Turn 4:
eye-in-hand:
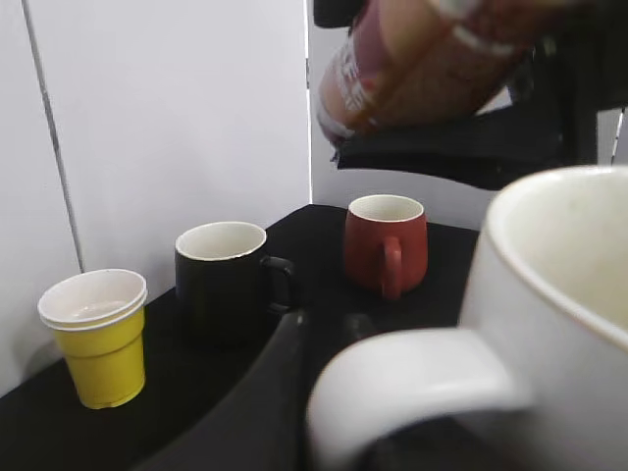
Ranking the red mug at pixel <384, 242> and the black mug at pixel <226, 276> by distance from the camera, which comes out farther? The red mug.
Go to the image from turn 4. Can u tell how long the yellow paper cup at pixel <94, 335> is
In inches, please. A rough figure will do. 4 inches.
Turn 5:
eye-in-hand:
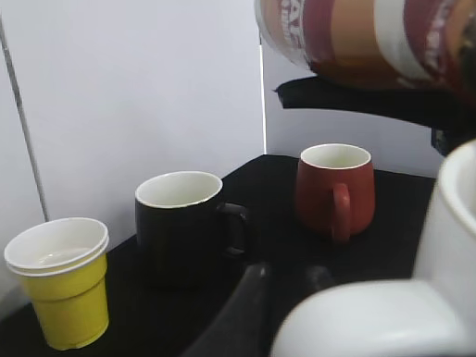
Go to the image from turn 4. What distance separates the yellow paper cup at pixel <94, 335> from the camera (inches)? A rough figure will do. 13 inches.
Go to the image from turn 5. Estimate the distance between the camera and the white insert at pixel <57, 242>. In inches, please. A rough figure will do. 15 inches.
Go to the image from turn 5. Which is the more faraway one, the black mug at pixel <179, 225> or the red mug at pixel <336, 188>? The red mug.
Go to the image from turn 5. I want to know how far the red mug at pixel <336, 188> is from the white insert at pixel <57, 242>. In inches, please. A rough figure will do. 10 inches.
